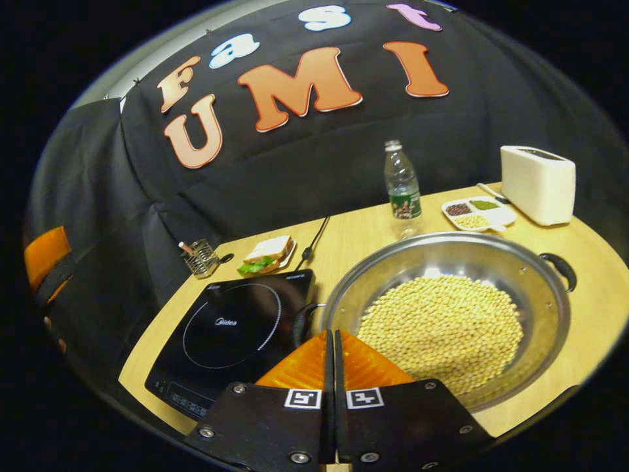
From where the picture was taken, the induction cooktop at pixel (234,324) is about 26.4cm away.
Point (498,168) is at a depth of 50.6cm.
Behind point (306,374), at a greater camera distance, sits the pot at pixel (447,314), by 9.9cm.
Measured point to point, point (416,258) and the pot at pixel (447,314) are 9.9cm apart.
